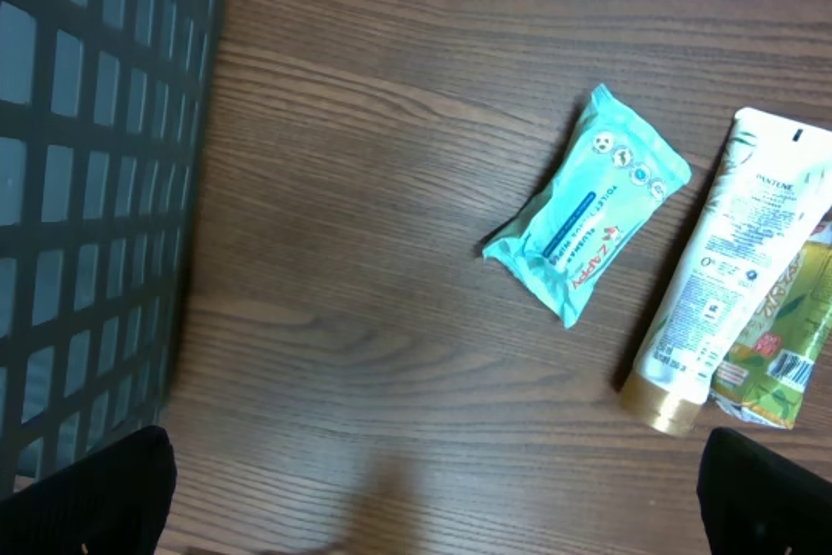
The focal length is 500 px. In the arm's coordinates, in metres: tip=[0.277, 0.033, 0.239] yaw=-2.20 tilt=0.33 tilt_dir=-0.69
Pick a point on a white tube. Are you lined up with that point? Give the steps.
White tube: at (791, 162)
Where the gripper would land: (419, 282)
Error right in the picture ≈ 0.231 m
Error up in the picture ≈ 0.080 m
Picture right, in the arm's axes = (cos(yaw), sin(yaw)) = (cos(-2.20), sin(-2.20)) = (-0.589, -0.808)
Picture up, in the arm's axes = (-sin(yaw), cos(yaw)) = (0.808, -0.589)
Move = error right × picture right + error up × picture up = 0.231 × (-0.589, -0.808) + 0.080 × (0.808, -0.589) = (-0.071, -0.234) m
New position = tip + move = (0.277, 0.033) + (-0.071, -0.234) = (0.206, -0.201) m
Distance to move = √((-0.071)² + (-0.234)²) = 0.245 m
Lined up (within 0.02 m)? 0.245 ≥ 0.02, so no
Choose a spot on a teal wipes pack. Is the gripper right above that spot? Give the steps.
Teal wipes pack: at (623, 170)
Where the gripper would land: (419, 282)
Error right in the picture ≈ 0.124 m
Error up in the picture ≈ 0.074 m
Picture right, in the arm's axes = (cos(yaw), sin(yaw)) = (cos(-2.20), sin(-2.20)) = (-0.589, -0.808)
Picture up, in the arm's axes = (-sin(yaw), cos(yaw)) = (0.808, -0.589)
Move = error right × picture right + error up × picture up = 0.124 × (-0.589, -0.808) + 0.074 × (0.808, -0.589) = (-0.013, -0.144) m
New position = tip + move = (0.277, 0.033) + (-0.013, -0.144) = (0.264, -0.111) m
Distance to move = √((-0.013)² + (-0.144)²) = 0.145 m
Lined up (within 0.02 m)? 0.145 ≥ 0.02, so no
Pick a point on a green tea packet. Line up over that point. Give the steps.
Green tea packet: at (763, 372)
Where the gripper would land: (419, 282)
Error right in the picture ≈ 0.210 m
Error up in the picture ≈ -0.047 m
Picture right, in the arm's axes = (cos(yaw), sin(yaw)) = (cos(-2.20), sin(-2.20)) = (-0.589, -0.808)
Picture up, in the arm's axes = (-sin(yaw), cos(yaw)) = (0.808, -0.589)
Move = error right × picture right + error up × picture up = 0.210 × (-0.589, -0.808) + (-0.047) × (0.808, -0.589) = (-0.162, -0.142) m
New position = tip + move = (0.277, 0.033) + (-0.162, -0.142) = (0.115, -0.109) m
Distance to move = √((-0.162)² + (-0.142)²) = 0.215 m
Already lined up (within 0.02 m)? 0.215 ≥ 0.02, so no
